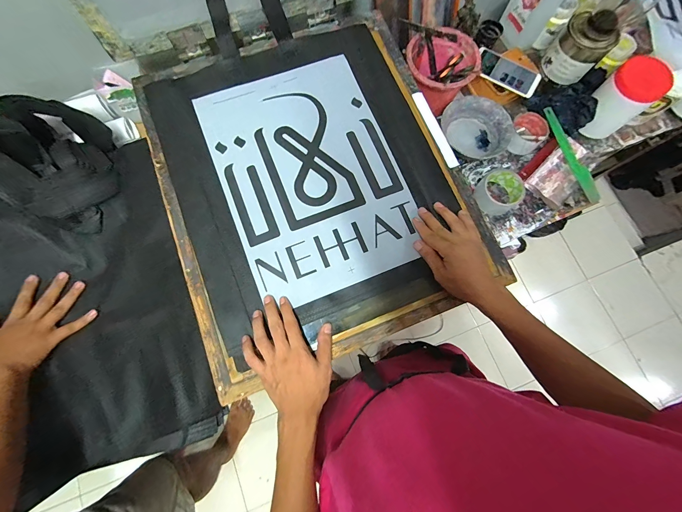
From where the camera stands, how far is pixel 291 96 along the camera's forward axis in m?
0.55

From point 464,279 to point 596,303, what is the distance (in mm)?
1391

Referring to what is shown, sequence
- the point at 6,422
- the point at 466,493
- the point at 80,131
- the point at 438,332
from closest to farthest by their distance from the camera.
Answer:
1. the point at 466,493
2. the point at 6,422
3. the point at 80,131
4. the point at 438,332

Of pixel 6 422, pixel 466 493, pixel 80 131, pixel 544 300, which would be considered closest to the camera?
pixel 466 493

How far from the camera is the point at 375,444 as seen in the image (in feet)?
0.97

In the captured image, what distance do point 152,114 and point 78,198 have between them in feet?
0.70

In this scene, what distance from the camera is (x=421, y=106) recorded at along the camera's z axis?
0.55m

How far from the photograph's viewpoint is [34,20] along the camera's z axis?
0.61 m

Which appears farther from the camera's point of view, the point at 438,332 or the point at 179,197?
the point at 438,332

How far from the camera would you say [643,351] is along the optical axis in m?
1.32

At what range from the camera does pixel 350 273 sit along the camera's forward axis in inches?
18.86

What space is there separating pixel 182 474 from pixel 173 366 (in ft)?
1.78

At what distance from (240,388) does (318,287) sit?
190mm

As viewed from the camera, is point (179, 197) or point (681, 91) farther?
point (681, 91)

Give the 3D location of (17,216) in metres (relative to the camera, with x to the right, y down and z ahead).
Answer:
(-0.571, -0.070, 0.521)

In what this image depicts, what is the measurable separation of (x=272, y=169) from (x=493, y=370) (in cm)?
118.9

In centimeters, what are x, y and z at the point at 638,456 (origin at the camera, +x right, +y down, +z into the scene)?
(19.2, 12.9, 19.0)

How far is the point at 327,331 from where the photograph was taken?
1.469 feet

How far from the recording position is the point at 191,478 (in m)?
0.83

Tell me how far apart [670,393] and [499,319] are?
1.54m

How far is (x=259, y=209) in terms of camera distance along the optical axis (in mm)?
499

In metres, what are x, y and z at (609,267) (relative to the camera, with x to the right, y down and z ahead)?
(1.277, 0.053, 1.403)
